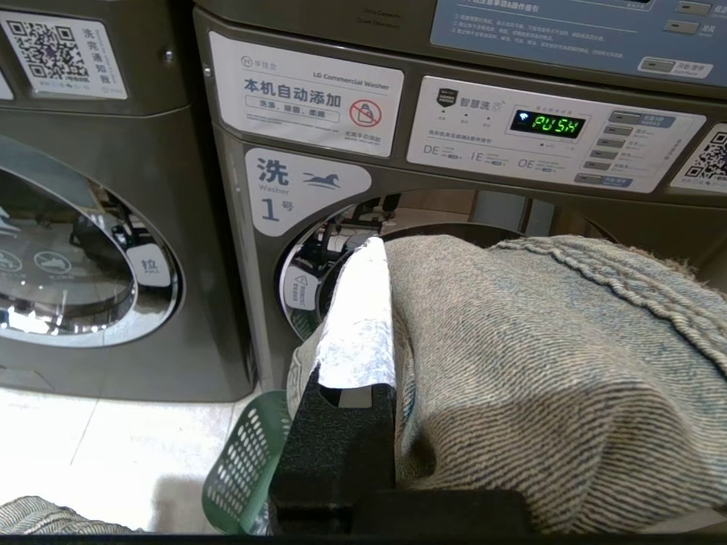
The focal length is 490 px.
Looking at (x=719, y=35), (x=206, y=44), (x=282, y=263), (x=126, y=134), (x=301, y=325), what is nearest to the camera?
(x=719, y=35)

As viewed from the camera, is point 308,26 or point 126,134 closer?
point 308,26

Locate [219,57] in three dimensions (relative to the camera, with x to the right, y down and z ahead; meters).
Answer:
(-0.143, -0.212, 0.486)

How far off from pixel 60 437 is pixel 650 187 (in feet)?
4.289

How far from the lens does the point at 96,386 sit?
3.762 feet

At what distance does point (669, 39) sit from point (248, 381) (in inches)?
41.82

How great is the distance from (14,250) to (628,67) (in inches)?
34.29

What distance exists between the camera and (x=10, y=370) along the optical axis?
110.4 centimetres

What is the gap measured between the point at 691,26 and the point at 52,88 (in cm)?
62.6

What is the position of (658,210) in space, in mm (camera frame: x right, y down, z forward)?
(351, -75, 576)

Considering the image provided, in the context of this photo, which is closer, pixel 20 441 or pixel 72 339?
pixel 72 339

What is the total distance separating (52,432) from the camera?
116.8 centimetres

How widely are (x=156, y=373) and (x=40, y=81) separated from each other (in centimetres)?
71.3

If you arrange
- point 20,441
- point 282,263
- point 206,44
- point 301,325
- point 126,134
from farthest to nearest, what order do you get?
point 20,441, point 301,325, point 282,263, point 126,134, point 206,44

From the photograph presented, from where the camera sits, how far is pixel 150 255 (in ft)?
2.522

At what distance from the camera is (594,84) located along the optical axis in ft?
1.490

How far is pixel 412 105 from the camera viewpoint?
1.595ft

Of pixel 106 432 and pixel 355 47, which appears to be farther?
pixel 106 432

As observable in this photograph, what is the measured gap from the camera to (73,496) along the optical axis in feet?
3.561

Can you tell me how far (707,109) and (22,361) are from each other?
1.271 metres

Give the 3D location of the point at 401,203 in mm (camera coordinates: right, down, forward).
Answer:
(46, -85, 603)

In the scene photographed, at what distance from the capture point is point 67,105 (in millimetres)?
552

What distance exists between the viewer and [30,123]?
1.862ft
